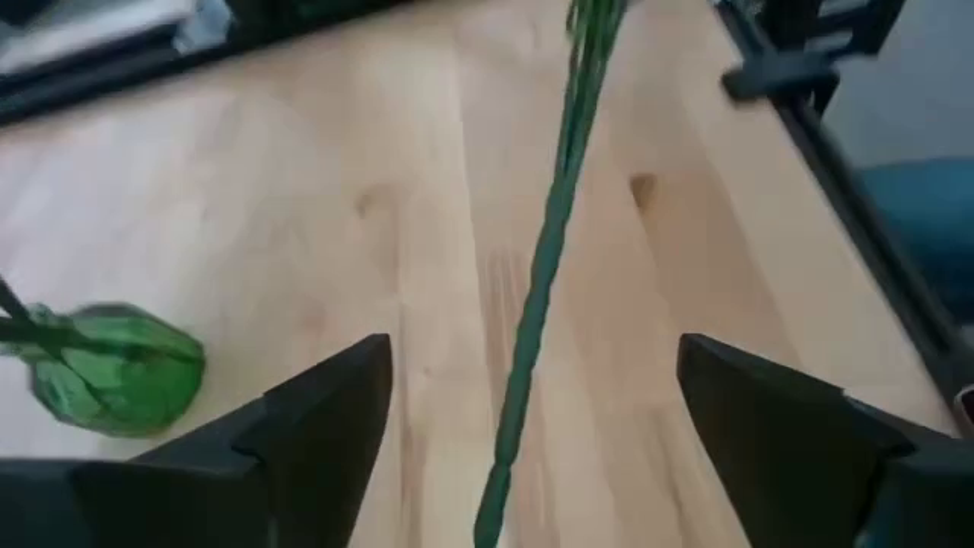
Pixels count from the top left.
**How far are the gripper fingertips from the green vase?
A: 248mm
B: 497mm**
A

